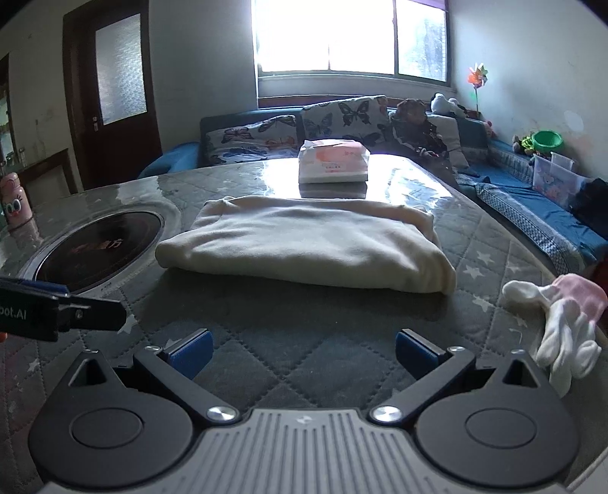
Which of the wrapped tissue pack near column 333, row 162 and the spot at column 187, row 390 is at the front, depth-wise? The spot at column 187, row 390.
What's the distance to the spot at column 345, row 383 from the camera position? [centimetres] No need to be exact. 17 cm.
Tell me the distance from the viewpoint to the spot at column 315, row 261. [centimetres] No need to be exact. 24 cm.
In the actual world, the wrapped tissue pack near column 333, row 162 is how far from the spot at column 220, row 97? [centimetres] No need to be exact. 179 cm.
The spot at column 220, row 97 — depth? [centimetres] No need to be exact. 175 cm.
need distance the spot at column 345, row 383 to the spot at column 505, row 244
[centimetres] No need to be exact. 28 cm.
